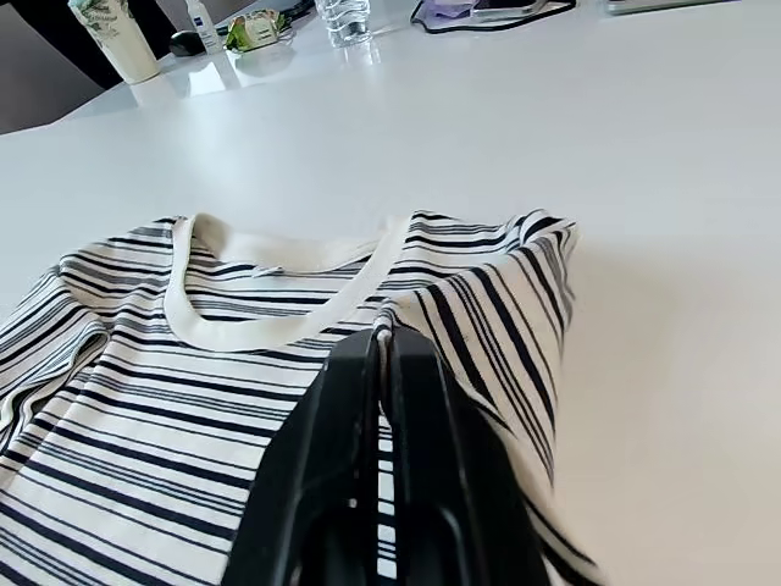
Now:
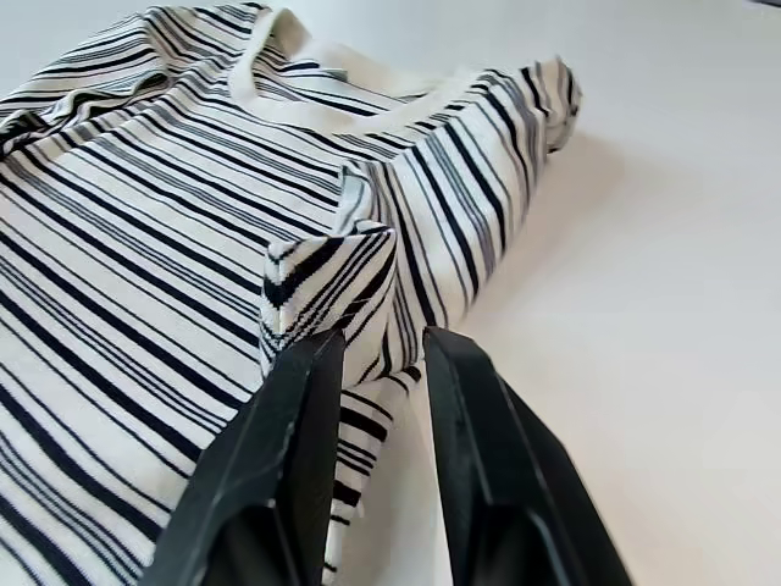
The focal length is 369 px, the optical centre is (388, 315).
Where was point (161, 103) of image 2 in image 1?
[102, 369]
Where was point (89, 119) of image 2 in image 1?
[33, 418]
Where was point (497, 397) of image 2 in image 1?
on the gripper
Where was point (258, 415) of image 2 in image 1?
on the gripper
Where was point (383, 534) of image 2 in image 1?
out of view
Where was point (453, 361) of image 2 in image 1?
on the gripper
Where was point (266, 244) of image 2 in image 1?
hidden
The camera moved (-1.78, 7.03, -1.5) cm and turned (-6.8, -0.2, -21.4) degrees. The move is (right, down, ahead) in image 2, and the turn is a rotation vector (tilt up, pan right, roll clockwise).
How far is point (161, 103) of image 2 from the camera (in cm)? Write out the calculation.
In image 1: (102, 369)
Lens distortion: small
Corrected for the turn = (102, 369) rotated by (6.8, 0.2, 21.4) degrees = (110, 218)
Parallax in y = 218 − 103 = 115 px
Pixels from centre = 218 − 315 = -97 px
Depth = (focal length × move down − pixels from centre × move ahead) ÷ parallax = (369 × 7.03 − (-97) × (-1.5)) ÷ 115 = (2594.07 − 145.5) ÷ 115 = 2448.57 ÷ 115 = 21.3 cm
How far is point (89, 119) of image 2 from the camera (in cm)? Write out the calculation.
In image 1: (33, 418)
Lens distortion: small
Corrected for the turn = (33, 418) rotated by (6.8, 0.2, 21.4) degrees = (32, 239)
Parallax in y = 239 − 119 = 120 px
Pixels from centre = 239 − 315 = -76 px
Depth = (focal length × move down − pixels from centre × move ahead) ÷ parallax = (369 × 7.03 − (-76) × (-1.5)) ÷ 120 = (2594.07 − 114) ÷ 120 = 2480.07 ÷ 120 = 20.7 cm
